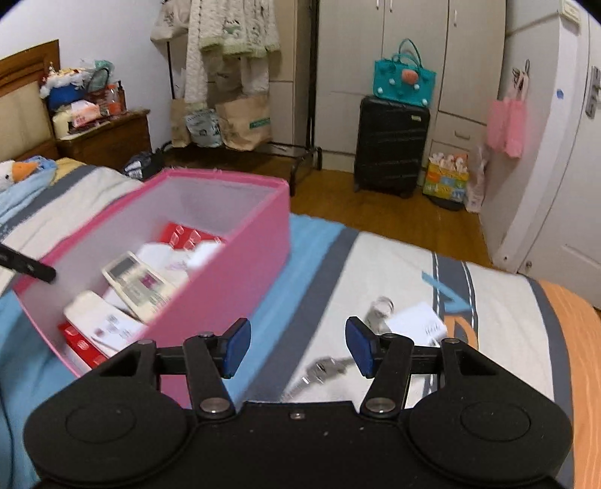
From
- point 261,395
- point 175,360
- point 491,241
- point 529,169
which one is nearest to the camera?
point 175,360

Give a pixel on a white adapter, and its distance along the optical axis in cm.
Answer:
(417, 324), 26.5 cm

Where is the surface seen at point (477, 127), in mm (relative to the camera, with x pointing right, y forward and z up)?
(1033, 1222, 768)

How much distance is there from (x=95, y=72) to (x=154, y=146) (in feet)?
2.388

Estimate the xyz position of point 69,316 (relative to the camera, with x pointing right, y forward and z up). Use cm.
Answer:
(-26.4, 24.1, -6.3)

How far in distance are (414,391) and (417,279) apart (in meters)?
0.165

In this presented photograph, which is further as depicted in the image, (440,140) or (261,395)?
(440,140)

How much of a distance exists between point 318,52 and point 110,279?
151.8 cm

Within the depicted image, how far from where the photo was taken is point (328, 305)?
321 millimetres

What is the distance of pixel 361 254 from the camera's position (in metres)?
0.396

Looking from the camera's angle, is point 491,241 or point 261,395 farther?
point 491,241

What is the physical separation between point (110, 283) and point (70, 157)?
1015 mm

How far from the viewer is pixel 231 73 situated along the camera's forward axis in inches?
56.58

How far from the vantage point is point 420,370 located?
0.288 ft

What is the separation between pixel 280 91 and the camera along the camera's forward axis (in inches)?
59.23

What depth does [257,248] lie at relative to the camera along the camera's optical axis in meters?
0.276

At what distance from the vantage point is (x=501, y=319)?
291 mm

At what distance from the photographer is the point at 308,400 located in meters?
0.233
